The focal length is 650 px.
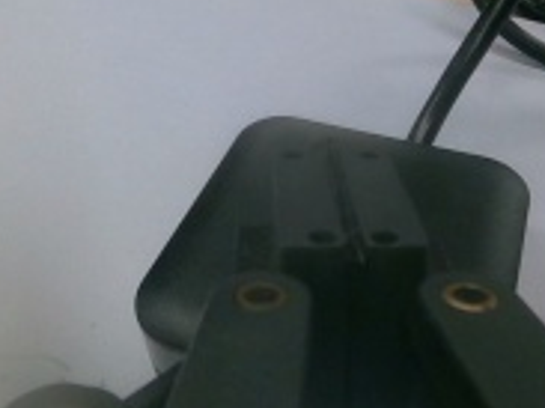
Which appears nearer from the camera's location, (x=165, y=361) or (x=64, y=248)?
(x=165, y=361)

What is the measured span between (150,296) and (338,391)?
4.2 centimetres

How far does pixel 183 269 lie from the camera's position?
0.113 metres

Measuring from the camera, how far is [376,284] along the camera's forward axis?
78 mm

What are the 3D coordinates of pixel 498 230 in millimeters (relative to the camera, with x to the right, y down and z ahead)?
(40, 5, 116)

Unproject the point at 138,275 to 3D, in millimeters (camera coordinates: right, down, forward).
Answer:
(-38, 20, 186)

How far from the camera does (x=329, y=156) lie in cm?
11.0

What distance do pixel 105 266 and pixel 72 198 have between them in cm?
3.3

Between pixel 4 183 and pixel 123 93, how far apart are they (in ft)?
0.188

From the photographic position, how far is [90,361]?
6.59 inches

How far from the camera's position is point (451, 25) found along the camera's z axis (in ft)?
0.876

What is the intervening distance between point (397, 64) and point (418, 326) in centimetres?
19.4

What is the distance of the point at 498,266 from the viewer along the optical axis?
3.64 inches

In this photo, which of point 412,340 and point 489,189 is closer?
point 412,340

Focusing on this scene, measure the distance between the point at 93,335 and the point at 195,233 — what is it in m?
0.072

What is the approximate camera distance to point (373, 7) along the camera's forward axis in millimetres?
281

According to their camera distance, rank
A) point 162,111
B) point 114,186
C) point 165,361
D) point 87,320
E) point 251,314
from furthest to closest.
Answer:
1. point 162,111
2. point 114,186
3. point 87,320
4. point 165,361
5. point 251,314

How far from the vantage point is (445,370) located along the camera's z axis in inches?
2.52

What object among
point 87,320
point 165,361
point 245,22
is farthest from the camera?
point 245,22

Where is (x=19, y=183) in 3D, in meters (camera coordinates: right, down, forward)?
(-0.085, -0.007, 0.216)

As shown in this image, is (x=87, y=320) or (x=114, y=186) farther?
(x=114, y=186)

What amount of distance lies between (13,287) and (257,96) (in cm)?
10.9

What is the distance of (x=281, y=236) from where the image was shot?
82mm
